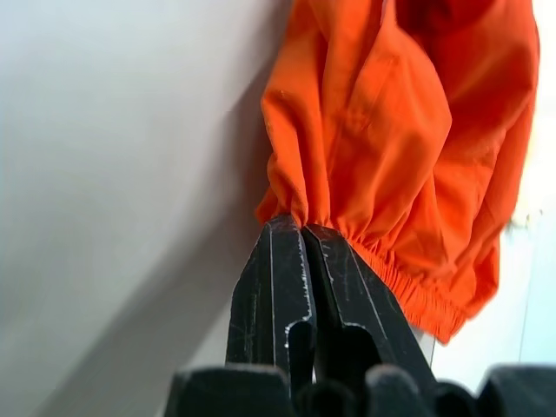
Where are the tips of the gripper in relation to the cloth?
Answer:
The gripper's tips are at the lower edge of the cloth.
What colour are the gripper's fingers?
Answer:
Black
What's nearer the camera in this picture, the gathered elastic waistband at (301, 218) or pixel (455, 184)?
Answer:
gathered elastic waistband at (301, 218)
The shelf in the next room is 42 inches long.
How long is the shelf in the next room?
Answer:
The shelf in the next room is 42 inches long.
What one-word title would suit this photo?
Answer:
Laundry
